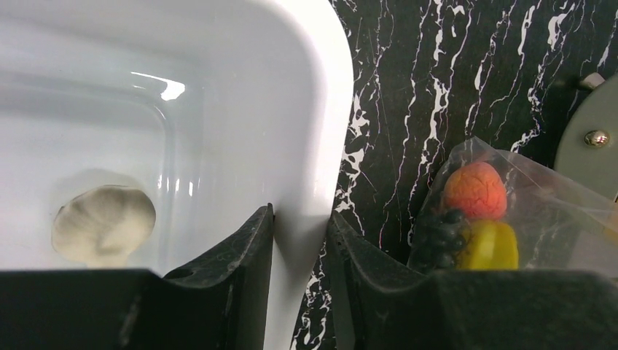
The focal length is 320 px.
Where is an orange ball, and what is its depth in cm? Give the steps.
Location: (475, 191)
Endpoints: (474, 162), (474, 218)
Apparent size = 218 - 162 = 56 px
Actual size ≈ 6.2 cm
Depth = focal length * actual size / apparent size = 320 * 6.2 / 56 = 35.4 cm
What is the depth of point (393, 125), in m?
0.314
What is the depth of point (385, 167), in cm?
32.5
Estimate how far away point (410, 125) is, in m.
0.323
